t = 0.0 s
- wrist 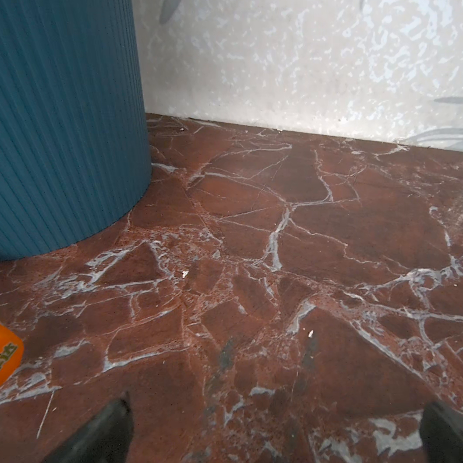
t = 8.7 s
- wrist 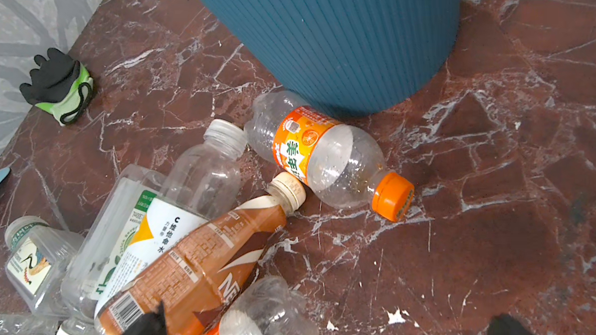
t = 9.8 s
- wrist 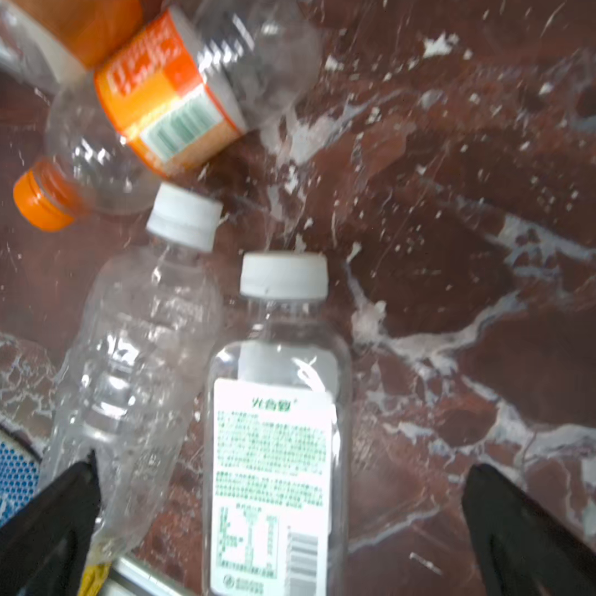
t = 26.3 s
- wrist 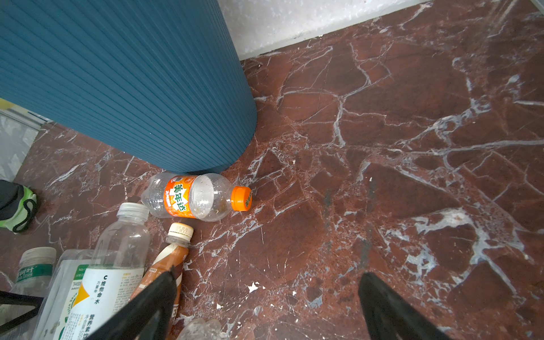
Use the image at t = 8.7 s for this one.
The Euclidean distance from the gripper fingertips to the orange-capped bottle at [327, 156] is 165 mm.
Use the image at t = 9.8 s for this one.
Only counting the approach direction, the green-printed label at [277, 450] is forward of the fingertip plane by 51 mm.
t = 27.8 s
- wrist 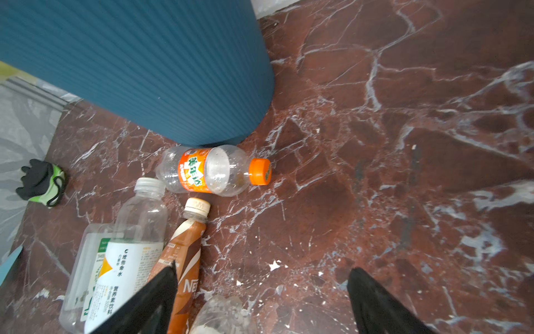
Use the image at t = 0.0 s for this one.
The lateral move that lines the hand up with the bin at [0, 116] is 143 mm left.
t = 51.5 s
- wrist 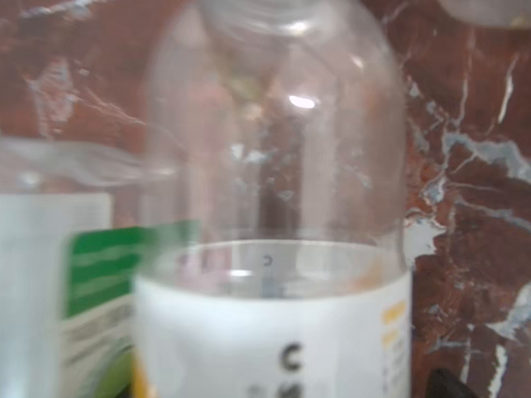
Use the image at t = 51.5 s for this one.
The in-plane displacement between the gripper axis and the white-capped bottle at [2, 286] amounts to 59 mm left and 46 mm up.
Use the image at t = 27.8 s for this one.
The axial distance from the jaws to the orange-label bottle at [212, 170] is 136 mm.
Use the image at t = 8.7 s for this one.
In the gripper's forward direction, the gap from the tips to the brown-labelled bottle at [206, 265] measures 111 mm.
